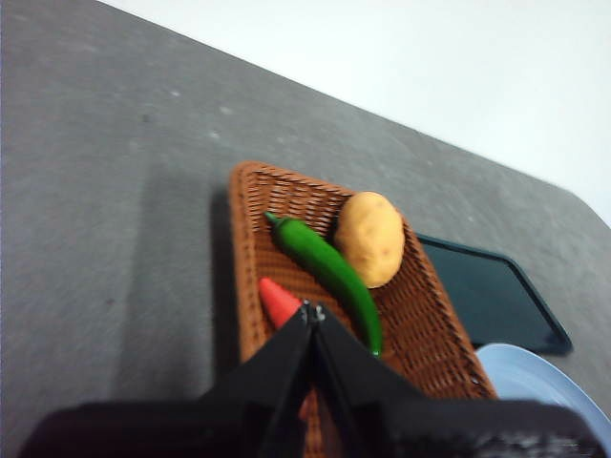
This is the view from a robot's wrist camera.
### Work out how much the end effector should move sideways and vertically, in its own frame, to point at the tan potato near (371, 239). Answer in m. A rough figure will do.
To line the gripper up with the tan potato near (371, 239) in its own frame, it should move 0.05 meters to the right and 0.07 meters down.

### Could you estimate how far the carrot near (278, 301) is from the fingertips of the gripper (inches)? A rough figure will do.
roughly 8 inches

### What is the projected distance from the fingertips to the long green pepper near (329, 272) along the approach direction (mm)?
229 millimeters.

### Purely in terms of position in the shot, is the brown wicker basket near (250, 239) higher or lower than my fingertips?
The brown wicker basket near (250, 239) is higher in the shot.

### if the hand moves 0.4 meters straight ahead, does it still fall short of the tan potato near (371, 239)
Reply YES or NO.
NO

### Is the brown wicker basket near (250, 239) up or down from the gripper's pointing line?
The gripper should go down.

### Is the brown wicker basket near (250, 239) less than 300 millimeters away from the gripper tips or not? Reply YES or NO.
YES

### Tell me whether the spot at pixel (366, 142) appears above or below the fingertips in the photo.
The spot at pixel (366, 142) appears above the fingertips in the photo.

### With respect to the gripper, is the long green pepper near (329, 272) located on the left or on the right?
For the long green pepper near (329, 272), it's right.

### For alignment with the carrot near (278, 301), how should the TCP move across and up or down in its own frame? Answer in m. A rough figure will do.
The sideways and vertical offset from the gripper's axis to the carrot near (278, 301) is 0.03 meters to the left and 0.10 meters down.

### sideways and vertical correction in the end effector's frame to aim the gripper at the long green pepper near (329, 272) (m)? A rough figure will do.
It's 0.02 meters to the right and 0.10 meters down.

